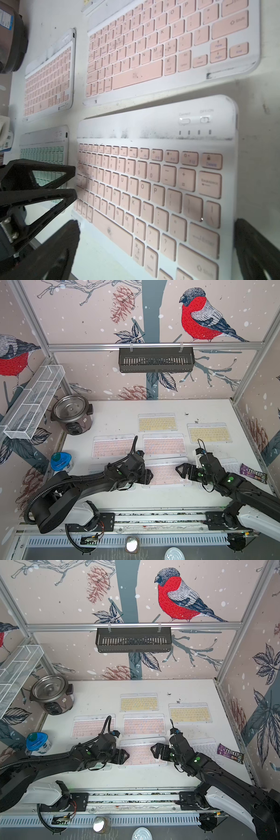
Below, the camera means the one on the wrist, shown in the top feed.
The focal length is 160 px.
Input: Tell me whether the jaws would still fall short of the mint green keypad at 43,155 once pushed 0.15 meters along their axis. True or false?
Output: True.
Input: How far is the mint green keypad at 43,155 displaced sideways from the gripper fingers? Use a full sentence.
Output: Seen from the wrist camera, the mint green keypad at 43,155 is offset from the fingertips by 24.1 centimeters left.
